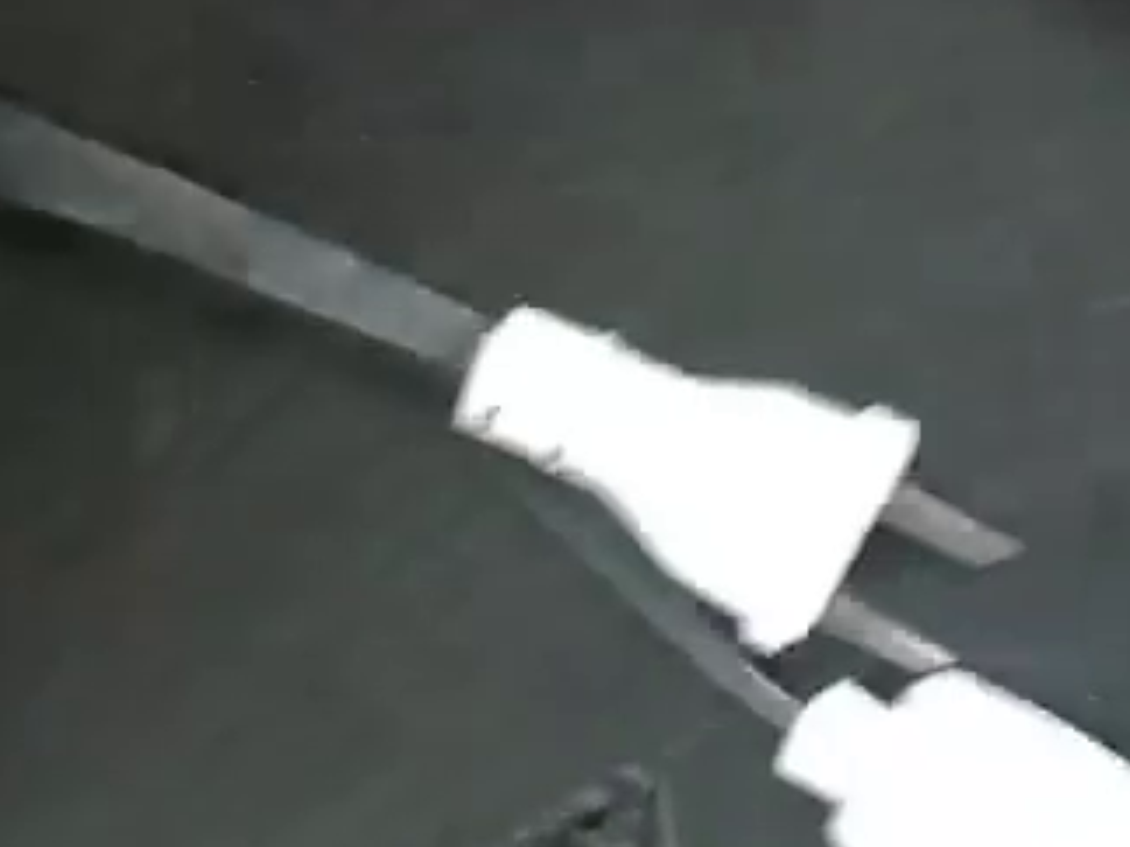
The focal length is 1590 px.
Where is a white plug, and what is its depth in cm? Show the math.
Location: (750, 488)
Edge pixels: (486, 334), (859, 550)
Apparent size = √((859 − 486)² + (550 − 334)²) = 431 px
True size ≈ 4.0 cm
Distance from the camera = focal length × true size / apparent size = 1590 × 4.0 / 431 = 14.8 cm
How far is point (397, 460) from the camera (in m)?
0.156
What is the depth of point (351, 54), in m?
0.147
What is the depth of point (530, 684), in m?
0.162
